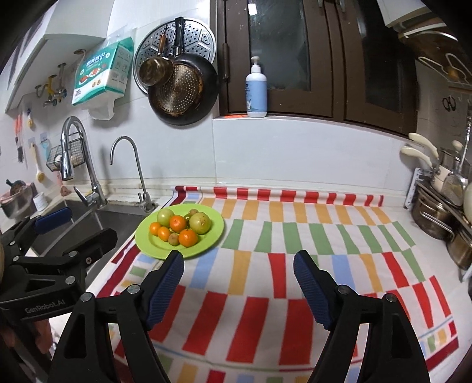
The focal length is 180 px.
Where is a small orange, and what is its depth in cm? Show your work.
Location: (187, 237)
Edges: (179, 241), (196, 233)
Span in the image = √((196 − 179)² + (241 − 233)²) = 19 px
Physical span ≈ 3.9 cm
Depth = focal length × physical span / span in the image = 180 × 3.9 / 19 = 36.9 cm
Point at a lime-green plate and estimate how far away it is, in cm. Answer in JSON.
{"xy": [151, 245], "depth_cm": 36.2}
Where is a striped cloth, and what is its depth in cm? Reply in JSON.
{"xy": [238, 321], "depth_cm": 22.9}
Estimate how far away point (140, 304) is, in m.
0.066
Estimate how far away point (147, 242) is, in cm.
36.9
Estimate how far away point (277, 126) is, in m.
0.463
